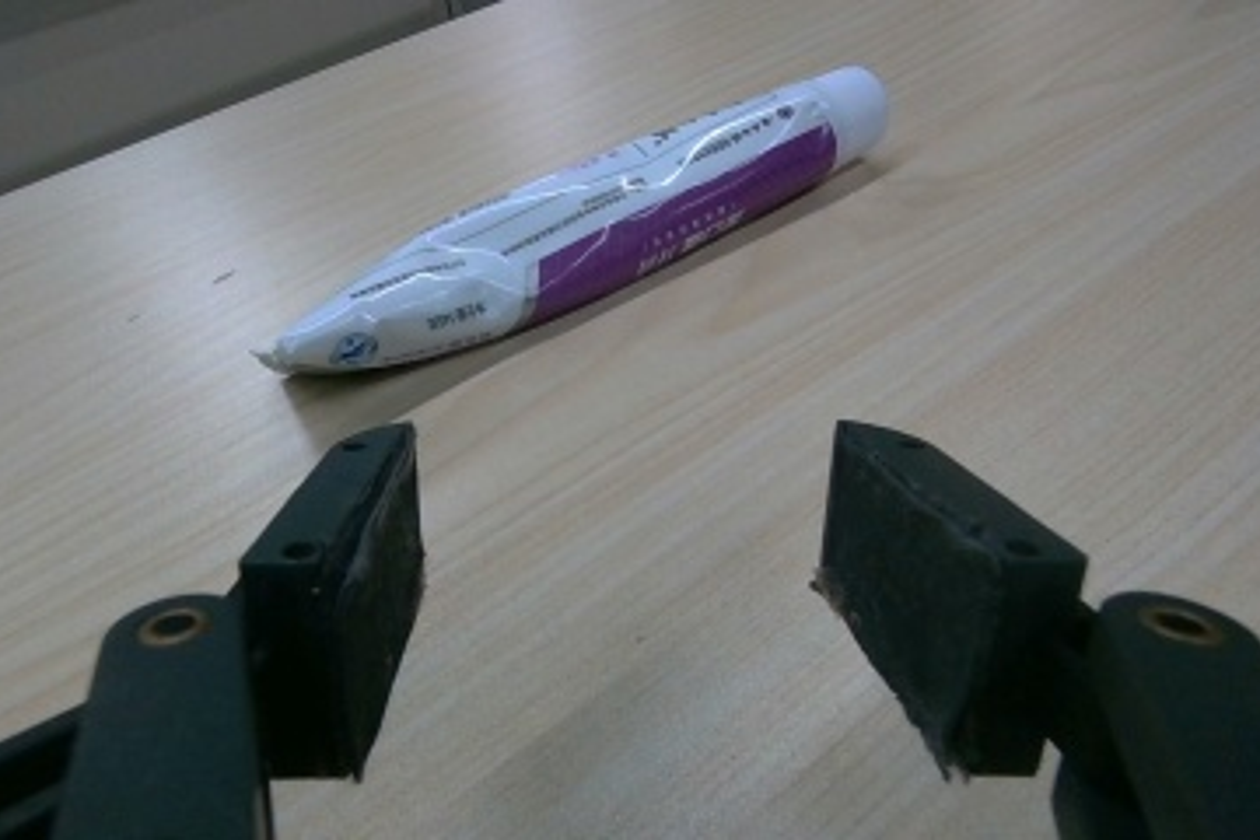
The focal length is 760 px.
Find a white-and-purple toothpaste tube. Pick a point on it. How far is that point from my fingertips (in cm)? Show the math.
Where the fingertips would meet: at (628, 470), depth ≈ 11.4 cm
White-and-purple toothpaste tube: at (533, 253), depth ≈ 20.0 cm
Ahead = object depth - fingertip depth = 20.0 - 11.4 = 8.6 cm
Right of the fingertips ≈ -1.7 cm
Down from the fingertips ≈ -5.1 cm
Distance = sqrt(ahead^2 + right^2 + down^2) = sqrt(8.6^2 + (-1.7)^2 + (-5.1)^2) = 10.1 cm
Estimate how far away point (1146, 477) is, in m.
0.14
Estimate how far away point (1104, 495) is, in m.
0.14
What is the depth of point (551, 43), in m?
0.39
